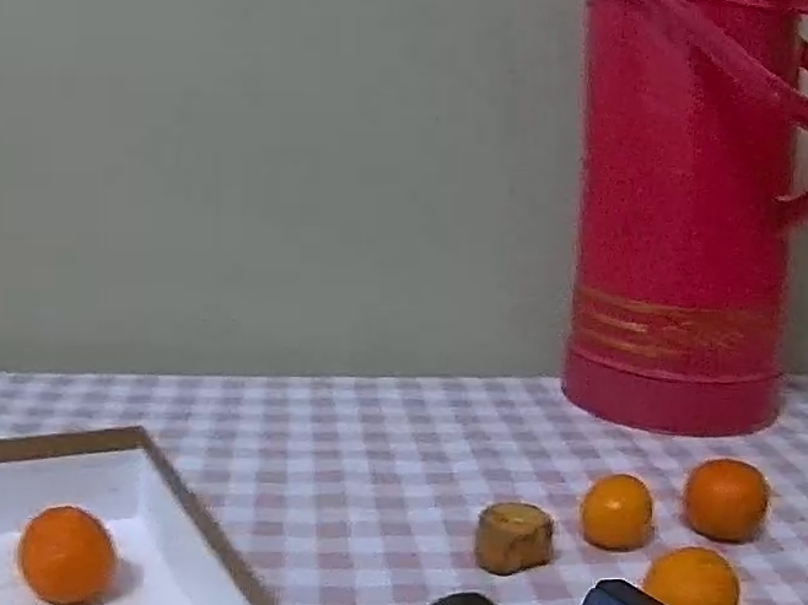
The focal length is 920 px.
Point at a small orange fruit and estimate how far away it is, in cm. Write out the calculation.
Location: (66, 556)
Opposite edges: (17, 555), (116, 555)
Apparent size = 116 − 17 = 99 px
True size ≈ 3.8 cm
Distance from the camera = focal length × true size / apparent size = 920 × 3.8 / 99 = 35.3 cm
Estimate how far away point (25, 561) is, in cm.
33.8
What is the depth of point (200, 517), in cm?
33.9
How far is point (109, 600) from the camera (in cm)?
34.7
